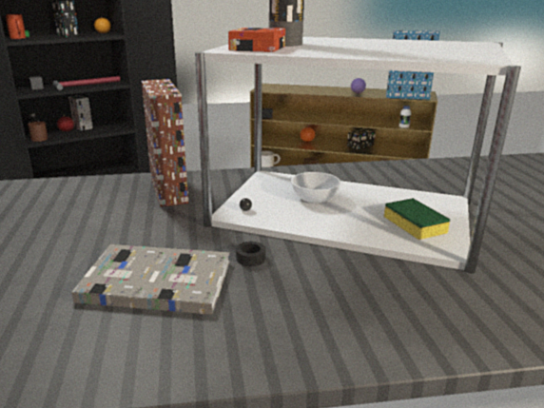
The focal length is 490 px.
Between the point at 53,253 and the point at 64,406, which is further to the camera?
the point at 53,253

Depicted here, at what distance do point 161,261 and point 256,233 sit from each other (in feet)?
0.63

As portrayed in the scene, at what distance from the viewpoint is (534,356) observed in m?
0.60

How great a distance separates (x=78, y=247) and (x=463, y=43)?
75.6 cm

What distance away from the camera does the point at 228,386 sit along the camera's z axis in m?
0.54

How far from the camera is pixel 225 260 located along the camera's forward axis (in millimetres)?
750

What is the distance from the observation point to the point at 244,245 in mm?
794

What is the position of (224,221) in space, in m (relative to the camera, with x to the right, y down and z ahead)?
(-0.087, 0.032, 0.885)

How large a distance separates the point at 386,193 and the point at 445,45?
30.5cm

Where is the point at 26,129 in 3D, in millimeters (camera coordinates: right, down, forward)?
(-1328, -401, 2556)

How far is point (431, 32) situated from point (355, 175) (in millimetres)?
1344

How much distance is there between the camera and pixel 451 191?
3.469 feet

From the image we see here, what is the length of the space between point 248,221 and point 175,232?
13.4 cm

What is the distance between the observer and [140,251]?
76.9 cm

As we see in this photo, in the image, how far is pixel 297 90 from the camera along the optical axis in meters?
2.47

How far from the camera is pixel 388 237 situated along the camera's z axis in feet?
2.75

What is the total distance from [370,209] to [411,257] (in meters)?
0.17

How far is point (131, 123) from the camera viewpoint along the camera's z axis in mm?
2608

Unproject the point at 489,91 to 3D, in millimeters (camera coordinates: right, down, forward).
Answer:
(392, -203, 905)
